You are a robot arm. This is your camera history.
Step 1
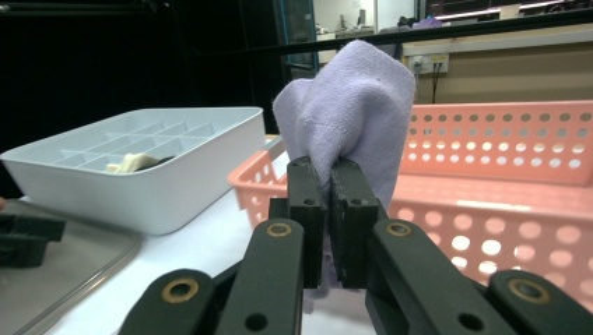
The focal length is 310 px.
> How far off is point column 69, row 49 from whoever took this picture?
112.2 cm
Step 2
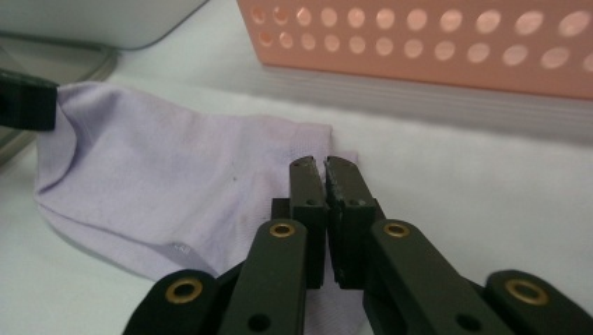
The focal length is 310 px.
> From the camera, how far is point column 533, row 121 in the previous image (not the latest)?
29.8 cm
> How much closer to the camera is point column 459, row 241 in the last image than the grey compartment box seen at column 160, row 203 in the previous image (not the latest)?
19.0 cm
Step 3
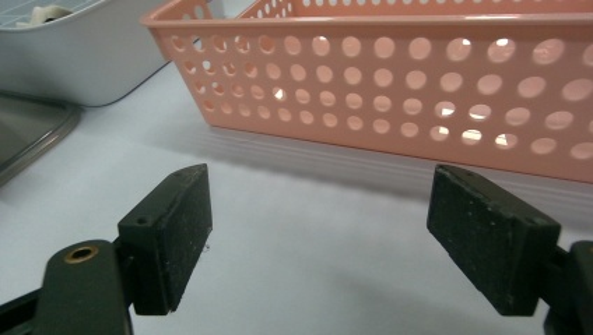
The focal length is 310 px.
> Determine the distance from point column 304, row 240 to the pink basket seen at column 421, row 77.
9.6 cm
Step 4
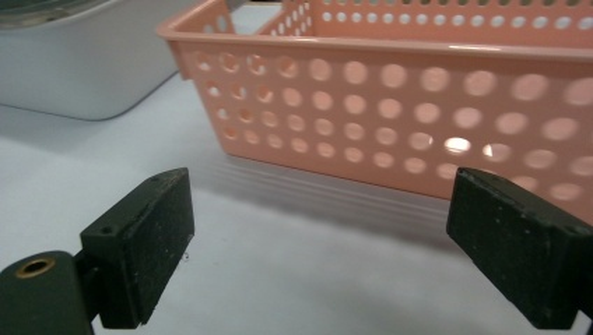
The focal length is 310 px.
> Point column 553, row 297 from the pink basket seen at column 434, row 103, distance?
7.8 cm
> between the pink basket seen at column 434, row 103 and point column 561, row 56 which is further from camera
The pink basket seen at column 434, row 103
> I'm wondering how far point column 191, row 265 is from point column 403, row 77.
12.7 cm
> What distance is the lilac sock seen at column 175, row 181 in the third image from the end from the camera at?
15.5 cm
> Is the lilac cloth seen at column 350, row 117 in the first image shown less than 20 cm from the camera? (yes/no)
Yes
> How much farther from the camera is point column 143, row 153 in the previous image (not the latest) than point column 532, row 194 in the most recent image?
15.3 cm
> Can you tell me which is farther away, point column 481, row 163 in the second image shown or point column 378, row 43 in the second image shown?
Point column 378, row 43 in the second image shown
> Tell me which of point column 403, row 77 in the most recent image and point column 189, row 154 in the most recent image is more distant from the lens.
Point column 189, row 154 in the most recent image
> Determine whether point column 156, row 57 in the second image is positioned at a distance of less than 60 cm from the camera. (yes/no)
Yes
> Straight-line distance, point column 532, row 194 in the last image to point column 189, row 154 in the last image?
18.8 cm
